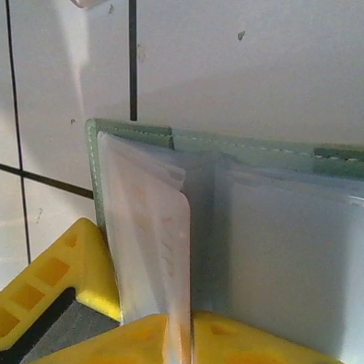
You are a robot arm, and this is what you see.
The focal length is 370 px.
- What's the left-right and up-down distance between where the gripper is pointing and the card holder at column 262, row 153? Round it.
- Right by 2 cm / up by 4 cm
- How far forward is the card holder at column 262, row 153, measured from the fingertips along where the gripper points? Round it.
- 2 cm
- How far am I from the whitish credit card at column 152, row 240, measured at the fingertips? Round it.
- 3 cm
